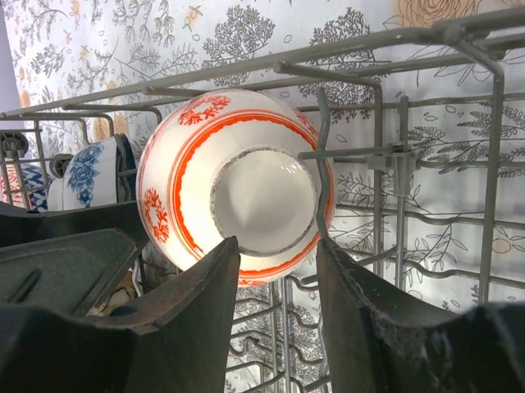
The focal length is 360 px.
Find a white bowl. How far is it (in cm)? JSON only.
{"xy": [228, 184], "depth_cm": 16.3}
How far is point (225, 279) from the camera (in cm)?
11.3
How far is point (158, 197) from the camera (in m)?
0.175
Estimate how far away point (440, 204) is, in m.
0.190
